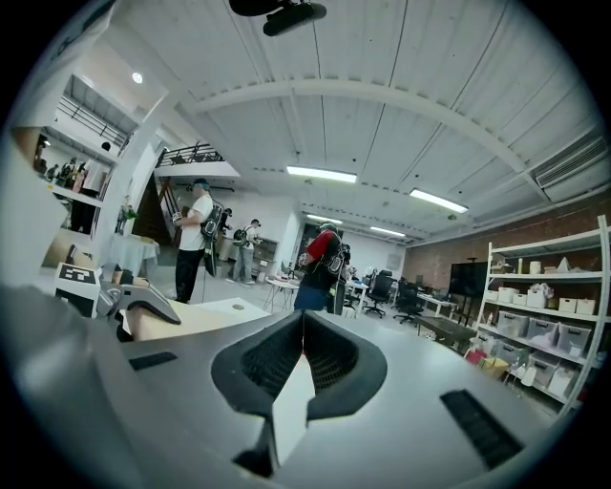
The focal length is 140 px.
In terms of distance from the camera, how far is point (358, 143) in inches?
80.51

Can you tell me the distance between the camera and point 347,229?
5.45 meters

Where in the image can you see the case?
(181, 323)

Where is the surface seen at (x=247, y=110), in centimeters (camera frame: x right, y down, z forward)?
(-91.2, -208.0, 175.1)

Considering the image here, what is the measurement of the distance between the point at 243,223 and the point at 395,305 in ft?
20.71

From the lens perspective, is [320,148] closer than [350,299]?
Yes

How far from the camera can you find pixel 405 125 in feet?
4.63

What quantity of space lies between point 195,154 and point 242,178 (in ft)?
7.90

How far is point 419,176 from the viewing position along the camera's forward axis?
2.23 metres

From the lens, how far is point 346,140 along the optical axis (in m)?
2.06

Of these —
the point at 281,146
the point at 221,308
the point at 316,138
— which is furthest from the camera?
the point at 281,146

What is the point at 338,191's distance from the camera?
3815mm

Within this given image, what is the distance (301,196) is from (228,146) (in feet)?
8.71

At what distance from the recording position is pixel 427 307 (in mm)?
3483

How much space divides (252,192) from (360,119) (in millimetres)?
4180

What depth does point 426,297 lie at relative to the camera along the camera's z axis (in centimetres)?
330.8

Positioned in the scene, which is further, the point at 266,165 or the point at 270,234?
the point at 270,234

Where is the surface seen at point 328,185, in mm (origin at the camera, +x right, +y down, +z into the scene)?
(636, -1435, 3638)
